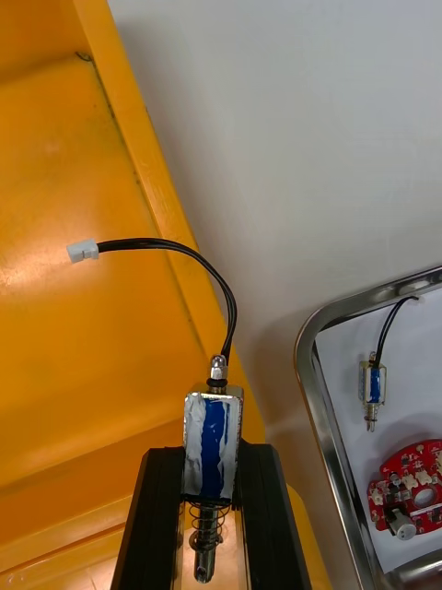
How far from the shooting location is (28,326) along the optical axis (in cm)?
25.8

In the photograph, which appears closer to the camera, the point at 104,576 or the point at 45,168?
the point at 104,576

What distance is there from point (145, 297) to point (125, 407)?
8.3cm

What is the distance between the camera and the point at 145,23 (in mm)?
250

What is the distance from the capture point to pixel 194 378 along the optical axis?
26.9cm

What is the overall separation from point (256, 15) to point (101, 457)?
336mm

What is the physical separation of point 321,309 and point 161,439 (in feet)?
0.472

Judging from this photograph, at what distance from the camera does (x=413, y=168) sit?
0.272 meters

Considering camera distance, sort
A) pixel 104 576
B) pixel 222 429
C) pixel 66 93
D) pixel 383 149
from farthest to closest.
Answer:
pixel 383 149, pixel 66 93, pixel 104 576, pixel 222 429

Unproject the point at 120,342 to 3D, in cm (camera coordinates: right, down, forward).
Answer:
(-6.7, 4.1, 26.4)

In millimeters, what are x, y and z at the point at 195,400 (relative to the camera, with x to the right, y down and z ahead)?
(-4, 31, 98)

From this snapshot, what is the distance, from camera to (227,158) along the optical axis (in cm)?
26.1

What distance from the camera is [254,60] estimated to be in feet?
0.846

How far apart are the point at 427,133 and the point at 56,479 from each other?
37.2cm

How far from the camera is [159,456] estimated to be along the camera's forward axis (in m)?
0.097

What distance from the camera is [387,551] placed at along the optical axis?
11.47 inches

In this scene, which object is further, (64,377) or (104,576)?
(64,377)

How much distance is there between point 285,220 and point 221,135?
0.077 m

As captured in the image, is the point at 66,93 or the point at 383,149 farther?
the point at 383,149

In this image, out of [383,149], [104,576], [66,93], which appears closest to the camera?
[104,576]

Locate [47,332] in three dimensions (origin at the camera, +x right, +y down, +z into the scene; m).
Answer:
(-0.119, 0.033, 0.260)

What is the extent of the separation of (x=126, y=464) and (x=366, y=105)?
0.307m

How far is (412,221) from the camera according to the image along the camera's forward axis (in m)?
0.274
